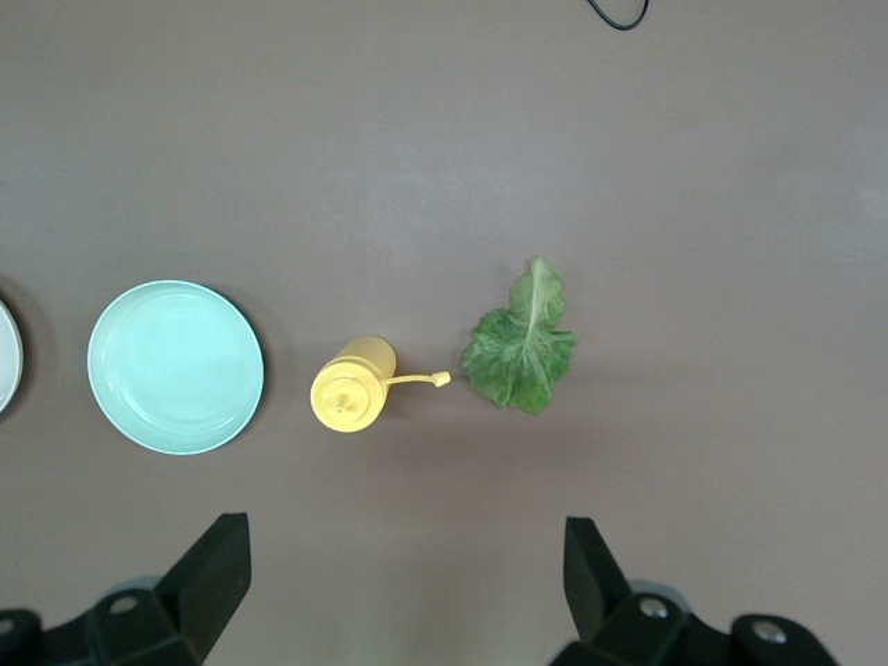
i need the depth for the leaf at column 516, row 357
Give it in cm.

59.5 cm

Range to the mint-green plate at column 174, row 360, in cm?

61.2 cm

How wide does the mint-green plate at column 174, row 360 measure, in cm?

19.6 cm

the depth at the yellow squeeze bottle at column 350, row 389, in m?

0.443 m

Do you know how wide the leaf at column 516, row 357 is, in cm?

13.8 cm

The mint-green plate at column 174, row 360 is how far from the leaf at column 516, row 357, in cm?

39.0 cm

